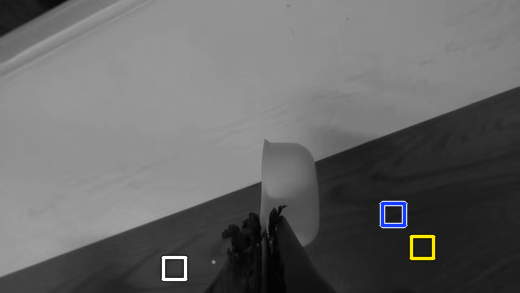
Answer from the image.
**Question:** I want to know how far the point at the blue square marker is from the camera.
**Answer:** 39.8 centimeters.

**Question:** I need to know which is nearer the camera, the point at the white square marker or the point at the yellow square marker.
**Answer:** The point at the yellow square marker.

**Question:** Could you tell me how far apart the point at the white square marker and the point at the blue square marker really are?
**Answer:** 37.7 centimeters.

